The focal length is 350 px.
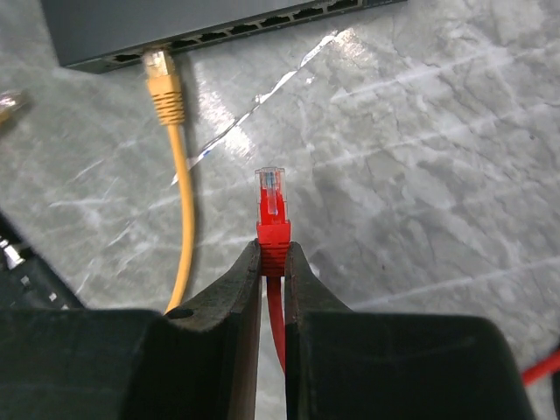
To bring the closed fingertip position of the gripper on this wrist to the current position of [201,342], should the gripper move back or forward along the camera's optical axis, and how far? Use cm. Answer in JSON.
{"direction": "back", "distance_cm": 10.5}

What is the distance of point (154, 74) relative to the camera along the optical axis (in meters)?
0.159

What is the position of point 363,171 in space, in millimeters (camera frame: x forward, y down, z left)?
(170, -18, -38)

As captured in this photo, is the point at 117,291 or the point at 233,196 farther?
the point at 117,291

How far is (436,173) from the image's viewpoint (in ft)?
0.538

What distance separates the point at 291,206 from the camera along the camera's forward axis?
18.0 cm

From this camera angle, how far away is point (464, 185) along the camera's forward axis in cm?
16.3

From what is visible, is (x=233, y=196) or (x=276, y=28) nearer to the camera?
(x=276, y=28)

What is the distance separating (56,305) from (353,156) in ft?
0.687

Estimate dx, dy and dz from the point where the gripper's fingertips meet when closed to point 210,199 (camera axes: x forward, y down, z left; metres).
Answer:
(0.037, -0.023, 0.036)

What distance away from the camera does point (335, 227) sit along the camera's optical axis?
0.586 feet

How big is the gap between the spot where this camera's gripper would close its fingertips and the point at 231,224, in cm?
4.7

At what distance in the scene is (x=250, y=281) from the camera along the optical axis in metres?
0.098

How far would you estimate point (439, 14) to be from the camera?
0.148 meters

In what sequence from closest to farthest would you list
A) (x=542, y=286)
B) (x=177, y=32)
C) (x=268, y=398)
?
1. (x=268, y=398)
2. (x=177, y=32)
3. (x=542, y=286)

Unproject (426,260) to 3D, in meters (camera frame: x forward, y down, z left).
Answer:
(0.175, 0.027, -0.071)

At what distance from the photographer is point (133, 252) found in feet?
0.666

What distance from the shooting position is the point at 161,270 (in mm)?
203

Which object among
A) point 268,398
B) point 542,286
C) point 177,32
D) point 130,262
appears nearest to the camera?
point 268,398

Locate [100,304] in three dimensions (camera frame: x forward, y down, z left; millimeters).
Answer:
(216, 61, 118)

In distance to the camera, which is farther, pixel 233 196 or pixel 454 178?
pixel 233 196

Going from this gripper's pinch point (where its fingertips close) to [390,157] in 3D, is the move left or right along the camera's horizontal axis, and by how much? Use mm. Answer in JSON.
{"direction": "right", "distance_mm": 55}

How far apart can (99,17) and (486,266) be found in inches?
8.46

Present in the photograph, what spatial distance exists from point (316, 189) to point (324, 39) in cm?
7.0

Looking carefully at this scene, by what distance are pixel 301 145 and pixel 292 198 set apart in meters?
0.027

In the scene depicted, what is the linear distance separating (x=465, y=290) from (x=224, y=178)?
0.138 metres

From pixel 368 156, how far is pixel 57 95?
0.171 meters
